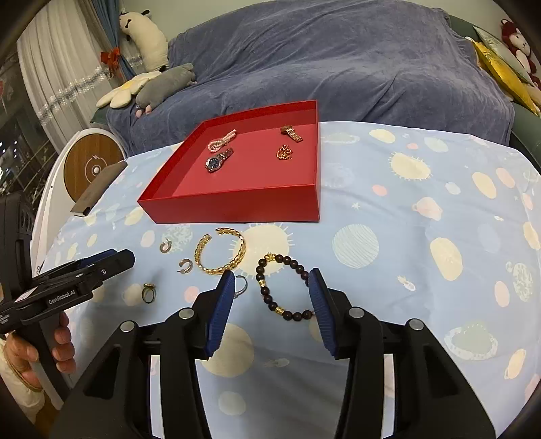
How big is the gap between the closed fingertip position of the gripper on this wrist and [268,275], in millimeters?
65

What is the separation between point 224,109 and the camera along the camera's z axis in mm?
796

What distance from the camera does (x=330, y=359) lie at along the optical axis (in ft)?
0.423

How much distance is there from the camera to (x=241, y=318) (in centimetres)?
16.9

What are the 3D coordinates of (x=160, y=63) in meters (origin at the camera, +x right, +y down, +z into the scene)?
(-0.932, -1.316, 1.202)

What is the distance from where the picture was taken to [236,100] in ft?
2.484

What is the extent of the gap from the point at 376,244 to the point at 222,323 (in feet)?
0.520

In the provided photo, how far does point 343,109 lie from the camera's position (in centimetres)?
66.0

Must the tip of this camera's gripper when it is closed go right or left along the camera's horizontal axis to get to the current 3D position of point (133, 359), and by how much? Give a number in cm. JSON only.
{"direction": "left", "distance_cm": 5.0}

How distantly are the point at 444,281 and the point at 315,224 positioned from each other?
0.148m

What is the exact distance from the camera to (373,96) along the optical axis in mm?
595

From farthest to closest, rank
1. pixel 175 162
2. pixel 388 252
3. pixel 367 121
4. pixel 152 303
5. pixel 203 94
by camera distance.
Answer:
pixel 203 94 → pixel 367 121 → pixel 175 162 → pixel 152 303 → pixel 388 252

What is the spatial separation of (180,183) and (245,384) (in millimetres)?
318

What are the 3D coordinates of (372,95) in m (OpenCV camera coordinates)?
(0.372, -0.451, 0.595)

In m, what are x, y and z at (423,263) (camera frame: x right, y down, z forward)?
(0.142, 0.041, 0.153)

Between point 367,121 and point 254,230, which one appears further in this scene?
point 367,121

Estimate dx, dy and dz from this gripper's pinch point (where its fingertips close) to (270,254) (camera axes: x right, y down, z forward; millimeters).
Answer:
(-2, -2, 75)

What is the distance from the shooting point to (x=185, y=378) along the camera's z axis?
0.148ft

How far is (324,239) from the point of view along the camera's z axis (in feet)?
0.663

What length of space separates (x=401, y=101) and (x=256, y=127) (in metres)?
0.598

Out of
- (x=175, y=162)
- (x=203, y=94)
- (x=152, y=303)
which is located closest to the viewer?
(x=152, y=303)

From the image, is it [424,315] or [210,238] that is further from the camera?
[210,238]

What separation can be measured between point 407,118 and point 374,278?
735 millimetres

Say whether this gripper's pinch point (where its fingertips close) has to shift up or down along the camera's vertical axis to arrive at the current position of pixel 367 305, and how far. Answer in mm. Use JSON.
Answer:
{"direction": "down", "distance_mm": 35}

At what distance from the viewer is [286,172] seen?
0.919 feet

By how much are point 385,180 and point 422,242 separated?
0.321 feet

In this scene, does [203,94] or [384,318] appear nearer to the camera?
[384,318]
